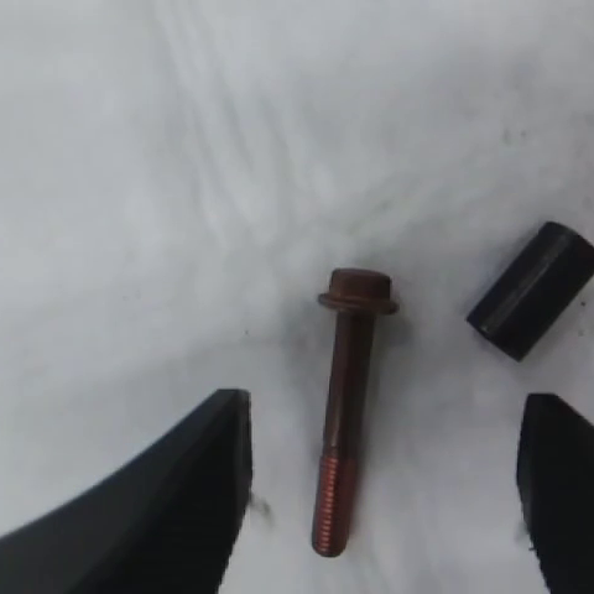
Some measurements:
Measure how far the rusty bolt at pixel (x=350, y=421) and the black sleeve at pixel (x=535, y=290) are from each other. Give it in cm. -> Somewhere around 5.8cm.
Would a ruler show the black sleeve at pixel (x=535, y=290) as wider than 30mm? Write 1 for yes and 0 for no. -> 0
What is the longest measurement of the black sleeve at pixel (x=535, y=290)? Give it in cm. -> It's about 3.5cm long.
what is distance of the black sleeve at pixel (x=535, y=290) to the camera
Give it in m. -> It's 0.154m away.
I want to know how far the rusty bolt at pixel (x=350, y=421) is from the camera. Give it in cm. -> Approximately 15.8cm.
